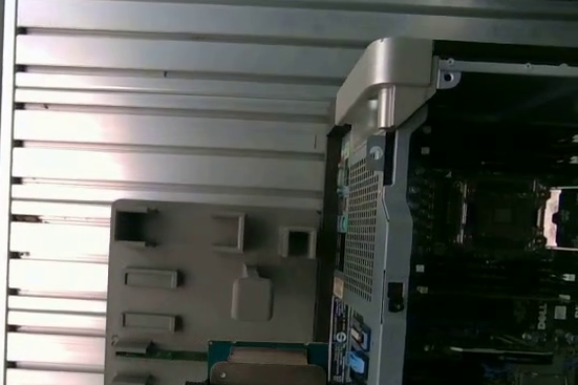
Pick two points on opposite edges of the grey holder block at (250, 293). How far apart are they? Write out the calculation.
Real size ≈ 2.8 cm
Endpoints: (232, 292), (272, 295)
Size in the image = √((272 - 232)² + (295 - 292)²) = 40 px
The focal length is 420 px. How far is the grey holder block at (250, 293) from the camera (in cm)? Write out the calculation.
Depth = focal length × real size / size in the image = 420 × 2.8 / 40 = 29.4 cm
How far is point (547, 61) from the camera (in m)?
0.266
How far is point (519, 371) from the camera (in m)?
0.419
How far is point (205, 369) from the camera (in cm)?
43.3
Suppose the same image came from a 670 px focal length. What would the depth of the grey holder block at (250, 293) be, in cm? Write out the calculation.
Depth = focal length × real size / size in the image = 670 × 2.8 / 40 = 46.9 cm
